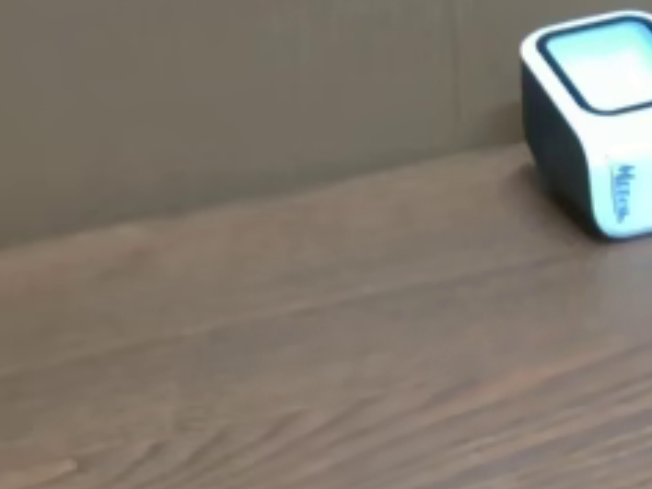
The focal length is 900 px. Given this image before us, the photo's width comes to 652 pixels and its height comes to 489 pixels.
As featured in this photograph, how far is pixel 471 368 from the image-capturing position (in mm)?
417

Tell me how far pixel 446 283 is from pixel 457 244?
0.04m

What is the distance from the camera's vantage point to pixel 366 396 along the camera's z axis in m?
0.41

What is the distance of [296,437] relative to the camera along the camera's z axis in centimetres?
39.1

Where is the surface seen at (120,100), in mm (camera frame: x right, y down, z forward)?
(-140, -96, 601)

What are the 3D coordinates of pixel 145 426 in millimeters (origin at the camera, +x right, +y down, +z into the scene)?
(-85, 86, 412)

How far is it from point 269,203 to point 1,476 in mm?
281

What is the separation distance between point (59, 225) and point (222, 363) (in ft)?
0.78

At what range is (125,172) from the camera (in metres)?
0.62

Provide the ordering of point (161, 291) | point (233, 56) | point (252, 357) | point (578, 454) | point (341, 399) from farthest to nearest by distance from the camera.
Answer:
1. point (233, 56)
2. point (161, 291)
3. point (252, 357)
4. point (341, 399)
5. point (578, 454)

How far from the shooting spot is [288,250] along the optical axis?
550 millimetres

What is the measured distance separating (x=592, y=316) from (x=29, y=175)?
38.5 cm

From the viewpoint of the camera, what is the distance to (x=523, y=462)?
358mm

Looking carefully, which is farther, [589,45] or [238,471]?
[589,45]

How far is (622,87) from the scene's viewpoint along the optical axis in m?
0.51

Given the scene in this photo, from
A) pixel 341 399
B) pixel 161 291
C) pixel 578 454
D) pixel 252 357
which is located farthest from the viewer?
pixel 161 291

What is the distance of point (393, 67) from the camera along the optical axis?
618 mm

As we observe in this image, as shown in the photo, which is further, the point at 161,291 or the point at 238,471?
the point at 161,291

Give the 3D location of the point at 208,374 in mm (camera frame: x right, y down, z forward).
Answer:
(-60, 65, 445)

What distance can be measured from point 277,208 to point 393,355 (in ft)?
0.65

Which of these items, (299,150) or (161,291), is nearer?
(161,291)

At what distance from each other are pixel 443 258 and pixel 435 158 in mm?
149

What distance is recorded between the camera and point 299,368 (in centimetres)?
43.7
